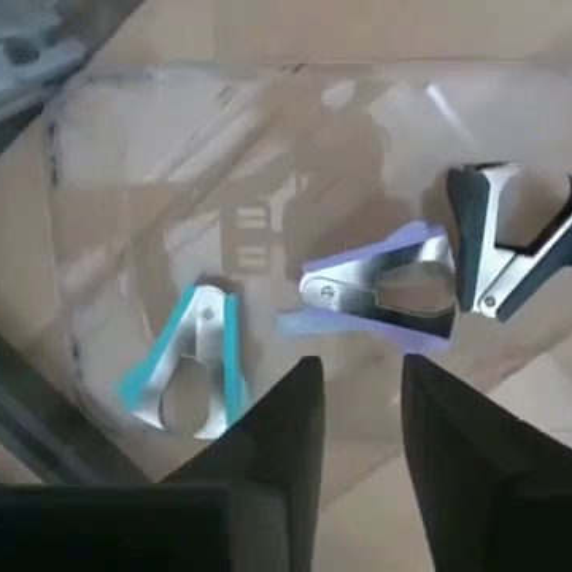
Suppose you drive the end effector forward by 5 cm. Would you still come up short of the purple staple remover?
Yes

